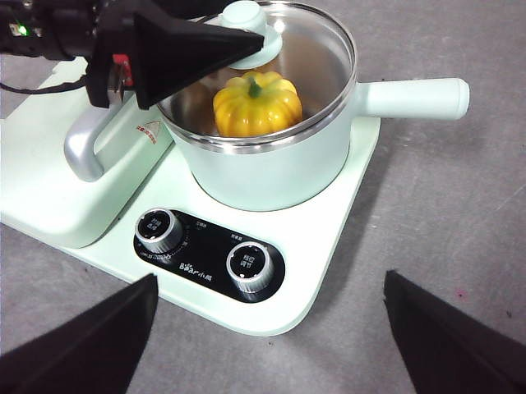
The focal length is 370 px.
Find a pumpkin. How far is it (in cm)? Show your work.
Location: (256, 103)
Edge pixels: (214, 114), (297, 93)
Size in pixels = √((297 - 214)² + (114 - 93)²) = 86 px
Actual size ≈ 7.5 cm
Depth = focal length × actual size / size in pixels = 370 × 7.5 / 86 = 32.3 cm
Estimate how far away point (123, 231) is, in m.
0.323
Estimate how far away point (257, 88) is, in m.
0.318
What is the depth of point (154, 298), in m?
0.122
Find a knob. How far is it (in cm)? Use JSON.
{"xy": [246, 16], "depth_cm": 24.7}
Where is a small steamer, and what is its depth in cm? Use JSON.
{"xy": [279, 172], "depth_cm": 27.1}
